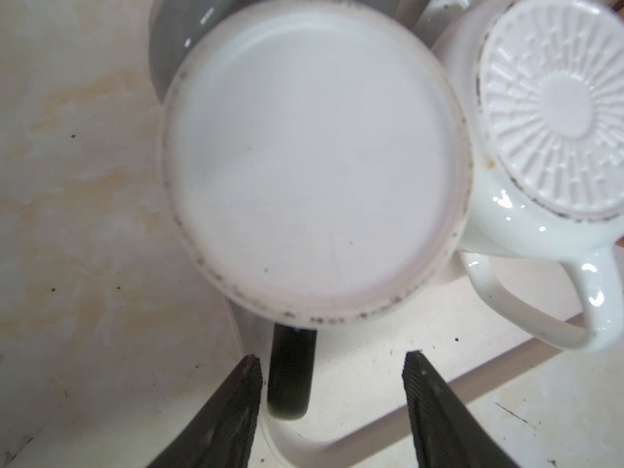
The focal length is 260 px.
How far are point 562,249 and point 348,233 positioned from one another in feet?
0.255

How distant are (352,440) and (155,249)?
5.86 inches

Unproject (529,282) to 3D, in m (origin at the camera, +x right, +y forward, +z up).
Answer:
(0.145, 0.165, -0.030)

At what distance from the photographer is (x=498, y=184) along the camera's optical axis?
7.4 cm

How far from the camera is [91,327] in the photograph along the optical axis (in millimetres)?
147

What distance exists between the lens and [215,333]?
0.494 ft

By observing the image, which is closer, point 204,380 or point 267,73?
point 267,73

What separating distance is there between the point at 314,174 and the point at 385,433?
0.159m

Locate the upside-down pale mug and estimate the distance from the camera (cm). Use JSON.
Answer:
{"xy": [317, 162], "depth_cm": 5.5}

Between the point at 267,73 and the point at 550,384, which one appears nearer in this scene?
the point at 267,73

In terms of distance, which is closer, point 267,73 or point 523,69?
point 267,73

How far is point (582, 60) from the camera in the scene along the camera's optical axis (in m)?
0.079

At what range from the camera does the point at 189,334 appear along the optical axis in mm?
150

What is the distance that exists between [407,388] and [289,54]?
10.0 centimetres

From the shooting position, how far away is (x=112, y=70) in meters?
0.155

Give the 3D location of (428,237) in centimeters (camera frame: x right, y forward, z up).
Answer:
(2.6, 5.5, -0.1)

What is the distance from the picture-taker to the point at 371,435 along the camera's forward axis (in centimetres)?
15.2

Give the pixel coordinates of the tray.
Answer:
(378, 324)

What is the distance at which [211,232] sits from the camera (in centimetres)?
5.2
